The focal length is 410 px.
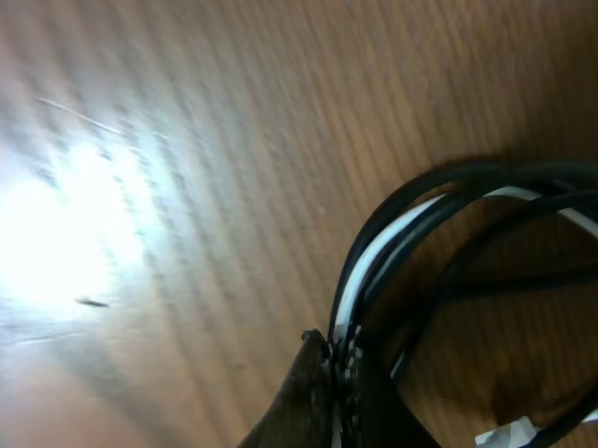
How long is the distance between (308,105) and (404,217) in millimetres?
39

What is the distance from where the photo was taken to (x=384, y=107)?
0.344ft

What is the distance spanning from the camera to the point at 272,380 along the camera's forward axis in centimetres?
12.5

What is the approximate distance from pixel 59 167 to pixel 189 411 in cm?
8.1

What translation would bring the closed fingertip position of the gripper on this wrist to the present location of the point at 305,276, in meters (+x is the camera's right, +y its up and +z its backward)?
(-0.005, 0.019, -0.022)

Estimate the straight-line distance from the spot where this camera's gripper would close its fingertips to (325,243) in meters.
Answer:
0.035

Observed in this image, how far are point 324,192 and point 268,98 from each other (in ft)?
0.094

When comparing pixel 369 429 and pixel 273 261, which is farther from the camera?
pixel 273 261

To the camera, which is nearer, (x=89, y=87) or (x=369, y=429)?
(x=369, y=429)

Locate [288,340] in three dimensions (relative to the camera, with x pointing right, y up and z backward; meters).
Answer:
(-0.003, -0.035, -0.121)

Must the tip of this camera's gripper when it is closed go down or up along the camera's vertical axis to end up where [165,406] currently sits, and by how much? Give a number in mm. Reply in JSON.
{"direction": "down", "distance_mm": 22}

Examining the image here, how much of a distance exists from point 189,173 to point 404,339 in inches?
3.07

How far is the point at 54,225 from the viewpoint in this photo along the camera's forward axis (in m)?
0.115

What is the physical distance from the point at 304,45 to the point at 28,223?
0.089 metres

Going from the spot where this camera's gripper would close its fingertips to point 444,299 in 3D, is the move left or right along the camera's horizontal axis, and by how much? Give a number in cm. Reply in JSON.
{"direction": "right", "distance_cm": 3.6}

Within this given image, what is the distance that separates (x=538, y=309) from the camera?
117 mm

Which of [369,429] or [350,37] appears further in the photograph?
[350,37]

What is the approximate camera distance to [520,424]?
12.4cm

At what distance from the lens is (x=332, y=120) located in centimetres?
10.6

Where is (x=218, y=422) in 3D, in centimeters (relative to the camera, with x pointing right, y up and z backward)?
(-2.5, -6.2, -12.8)

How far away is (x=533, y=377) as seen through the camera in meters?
0.122

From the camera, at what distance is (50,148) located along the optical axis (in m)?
0.110

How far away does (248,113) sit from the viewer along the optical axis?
0.107 metres

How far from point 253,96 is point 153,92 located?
0.025 meters

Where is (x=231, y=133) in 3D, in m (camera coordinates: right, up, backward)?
(-0.018, 0.024, -0.108)
